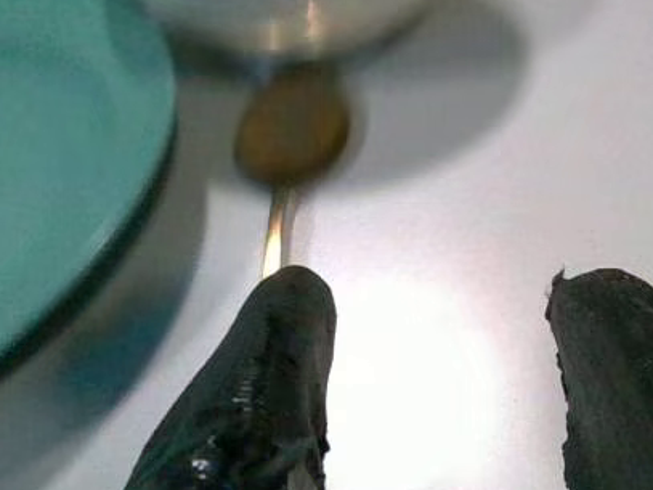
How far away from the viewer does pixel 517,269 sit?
Estimated at 17.8cm.
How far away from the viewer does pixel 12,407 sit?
Estimated at 17.2cm.
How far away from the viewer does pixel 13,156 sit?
Estimated at 22.7cm.
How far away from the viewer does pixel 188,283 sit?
Estimated at 19.2cm.
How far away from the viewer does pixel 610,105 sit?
Estimated at 21.6cm.
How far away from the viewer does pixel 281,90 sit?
Estimated at 23.8cm.
